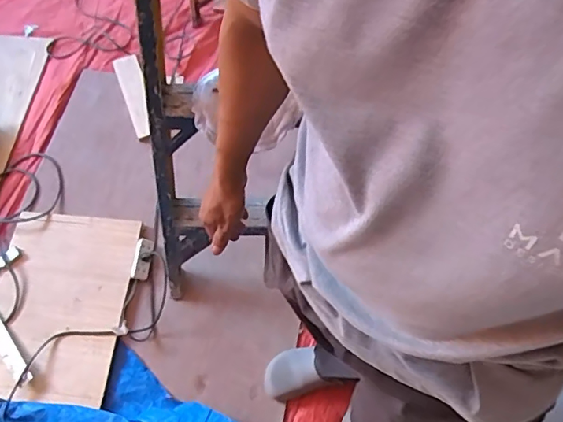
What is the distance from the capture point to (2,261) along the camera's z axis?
4.192ft

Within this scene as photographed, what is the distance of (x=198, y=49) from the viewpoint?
63.01 inches

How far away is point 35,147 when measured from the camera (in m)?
1.497

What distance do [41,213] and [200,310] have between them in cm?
53.0

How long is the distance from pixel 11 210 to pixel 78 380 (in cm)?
54.0

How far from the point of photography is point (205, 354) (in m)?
1.238

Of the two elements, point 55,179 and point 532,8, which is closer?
point 532,8

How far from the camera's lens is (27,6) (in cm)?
170.7

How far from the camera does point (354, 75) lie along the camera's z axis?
259mm

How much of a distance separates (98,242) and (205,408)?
0.525 meters

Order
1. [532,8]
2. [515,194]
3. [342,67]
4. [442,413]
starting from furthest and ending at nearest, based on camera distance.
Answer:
[442,413]
[342,67]
[515,194]
[532,8]

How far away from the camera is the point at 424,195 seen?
0.910ft

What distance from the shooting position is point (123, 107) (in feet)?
5.190

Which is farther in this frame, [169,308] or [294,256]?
[169,308]

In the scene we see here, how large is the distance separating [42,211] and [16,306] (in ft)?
0.928

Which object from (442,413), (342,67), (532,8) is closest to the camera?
(532,8)

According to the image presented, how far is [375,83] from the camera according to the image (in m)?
0.256

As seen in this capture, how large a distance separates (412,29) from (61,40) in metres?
1.687

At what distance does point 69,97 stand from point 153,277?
2.257ft

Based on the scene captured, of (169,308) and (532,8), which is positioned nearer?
(532,8)

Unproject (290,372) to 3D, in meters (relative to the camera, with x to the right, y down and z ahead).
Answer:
(0.017, 0.367, 1.167)

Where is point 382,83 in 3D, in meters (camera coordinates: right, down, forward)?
(0.048, -0.062, 0.254)

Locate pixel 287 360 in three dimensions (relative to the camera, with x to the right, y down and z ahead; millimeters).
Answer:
(10, 347, 1186)
